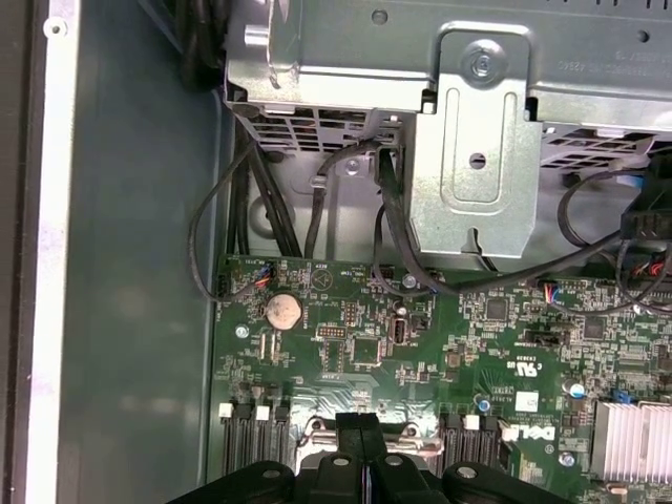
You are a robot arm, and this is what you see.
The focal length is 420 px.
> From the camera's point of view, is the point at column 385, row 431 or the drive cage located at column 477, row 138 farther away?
point at column 385, row 431
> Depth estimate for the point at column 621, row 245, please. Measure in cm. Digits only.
23.2
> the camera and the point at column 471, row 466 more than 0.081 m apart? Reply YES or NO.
YES
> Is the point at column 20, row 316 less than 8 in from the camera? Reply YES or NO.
YES
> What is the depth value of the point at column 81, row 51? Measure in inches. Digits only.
3.6
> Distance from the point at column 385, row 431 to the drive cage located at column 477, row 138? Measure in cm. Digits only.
17.2
